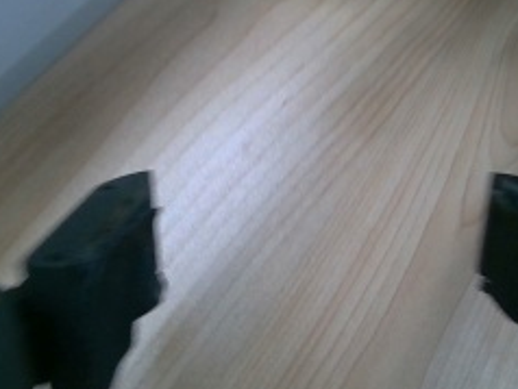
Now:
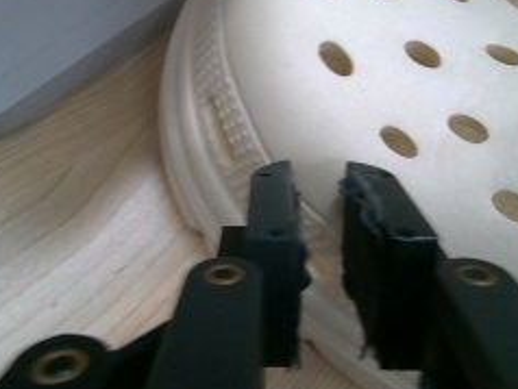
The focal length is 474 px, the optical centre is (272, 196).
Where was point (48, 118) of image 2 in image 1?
out of view
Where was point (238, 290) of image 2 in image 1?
on the gripper
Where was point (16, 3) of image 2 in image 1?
out of view
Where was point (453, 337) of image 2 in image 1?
on the gripper
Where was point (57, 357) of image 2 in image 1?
on the gripper
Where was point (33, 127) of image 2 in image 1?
out of view
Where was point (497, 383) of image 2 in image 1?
on the gripper
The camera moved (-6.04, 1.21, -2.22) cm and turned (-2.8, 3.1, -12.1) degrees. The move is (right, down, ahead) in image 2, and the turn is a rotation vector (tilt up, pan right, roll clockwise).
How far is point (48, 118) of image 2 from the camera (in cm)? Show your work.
Match in image 1: out of view, so can't triangulate
Depth ≈ 14.9 cm
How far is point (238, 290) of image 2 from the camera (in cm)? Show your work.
Match in image 1: it moves with the camera, so can't triangulate
Depth ≈ 6.6 cm
